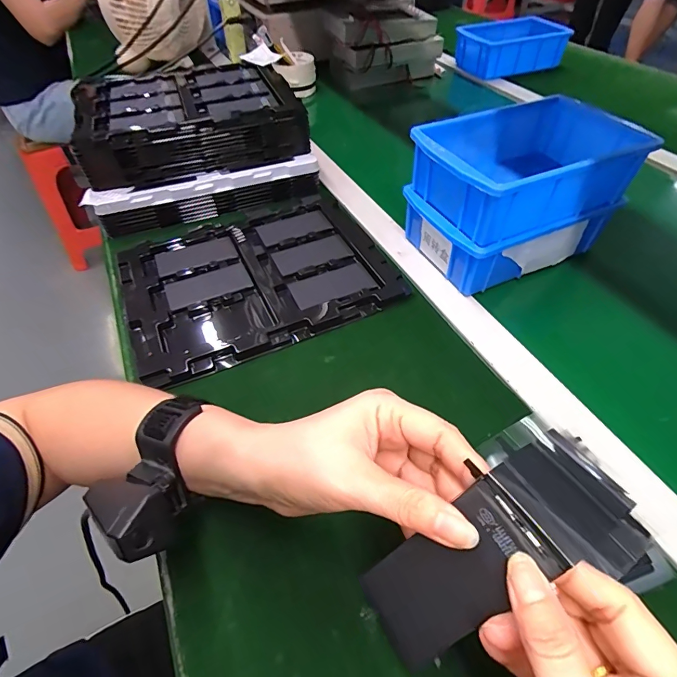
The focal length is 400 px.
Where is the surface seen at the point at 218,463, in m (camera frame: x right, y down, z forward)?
(-0.065, 0.067, 0.219)

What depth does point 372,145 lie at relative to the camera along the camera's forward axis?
818mm

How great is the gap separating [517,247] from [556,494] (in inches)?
11.07

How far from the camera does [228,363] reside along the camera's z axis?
37.4 cm

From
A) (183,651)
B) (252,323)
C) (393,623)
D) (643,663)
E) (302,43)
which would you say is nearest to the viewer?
(643,663)

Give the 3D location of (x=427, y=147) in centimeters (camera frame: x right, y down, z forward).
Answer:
(8.5, -18.1, 38.5)

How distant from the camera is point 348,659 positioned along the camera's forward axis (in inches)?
9.21

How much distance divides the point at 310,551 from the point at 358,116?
78.0 centimetres

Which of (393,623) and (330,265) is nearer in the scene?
(393,623)

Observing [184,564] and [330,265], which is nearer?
[184,564]

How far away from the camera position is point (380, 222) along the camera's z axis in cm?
49.7

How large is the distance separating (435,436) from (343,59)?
0.83 meters

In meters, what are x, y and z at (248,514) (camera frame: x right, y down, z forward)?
(-0.063, 0.122, 0.282)

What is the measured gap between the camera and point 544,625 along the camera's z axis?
0.14 m

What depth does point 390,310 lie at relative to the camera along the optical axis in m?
0.42

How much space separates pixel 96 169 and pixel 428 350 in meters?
0.43

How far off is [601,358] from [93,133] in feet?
2.10

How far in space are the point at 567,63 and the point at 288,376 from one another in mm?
957

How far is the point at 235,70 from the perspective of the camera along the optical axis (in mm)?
614

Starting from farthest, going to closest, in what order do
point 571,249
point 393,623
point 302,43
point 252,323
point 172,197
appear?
point 302,43 → point 172,197 → point 571,249 → point 252,323 → point 393,623

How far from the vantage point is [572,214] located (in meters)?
0.40

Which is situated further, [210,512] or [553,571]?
[210,512]

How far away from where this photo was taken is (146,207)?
49.8 cm
